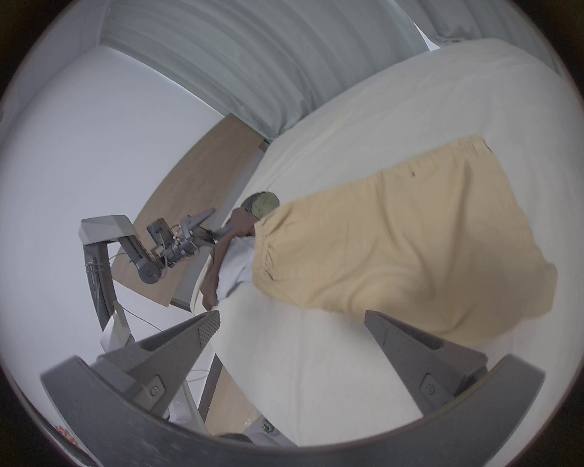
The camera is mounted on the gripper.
Camera distance of point [416, 216]? Roughly 17.8 centimeters
Check: point [216, 225] nearer than 56 centimeters to camera? (Y/N) N
What depth would a depth sensor at the camera report for point [433, 230]? Roughly 15.8 centimeters
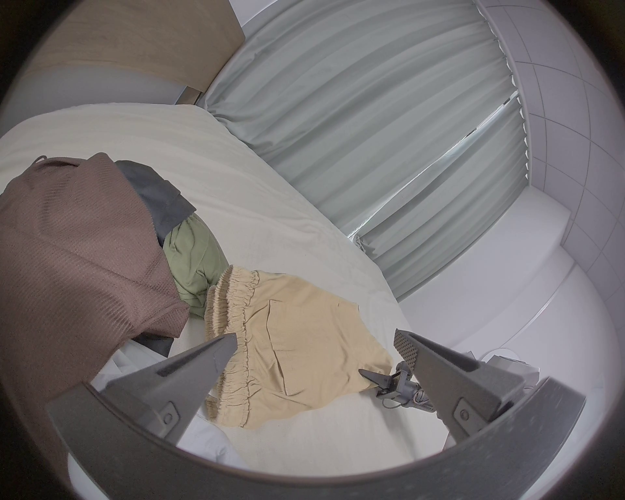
Camera distance of point [395, 260]? Roughly 166.2 centimeters
Check: point [423, 235] nearer than 330 centimeters to camera? (Y/N) Y
What depth would a depth sensor at the camera report for point [383, 384]? Roughly 28.8 centimeters
